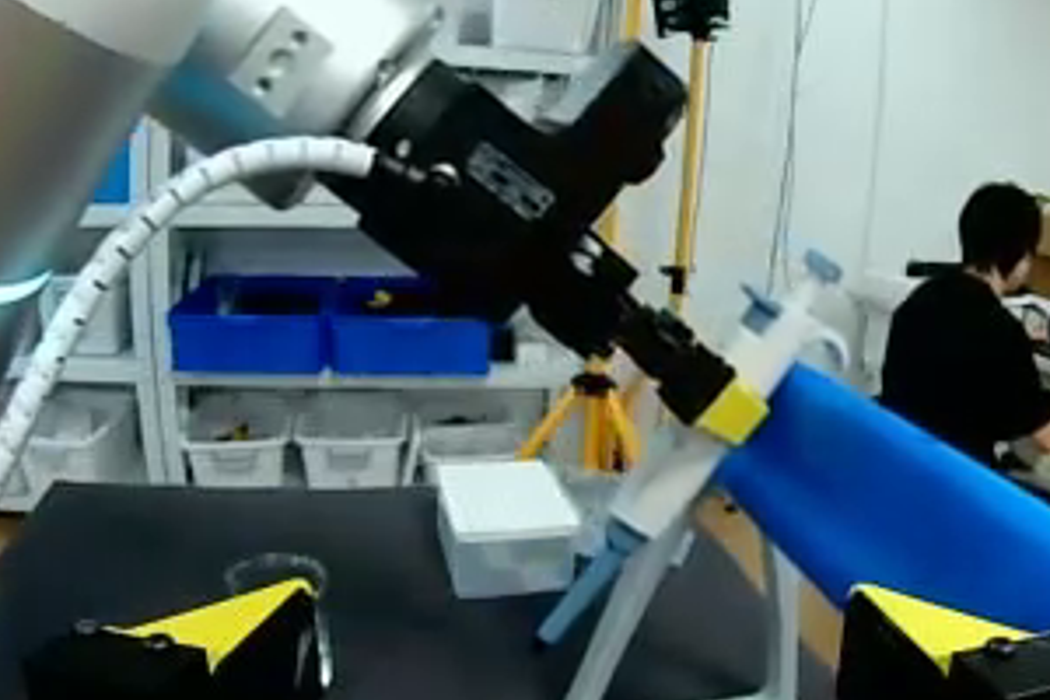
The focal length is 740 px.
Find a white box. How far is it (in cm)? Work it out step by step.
Location: (505, 512)
Endpoints: (439, 530), (575, 530)
Apparent size = 575 - 439 = 136 px
True size ≈ 10.8 cm
Depth = focal length * true size / apparent size = 740 * 10.8 / 136 = 58.8 cm
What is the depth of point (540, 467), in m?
0.669
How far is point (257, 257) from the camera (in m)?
2.224
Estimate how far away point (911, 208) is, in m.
2.798
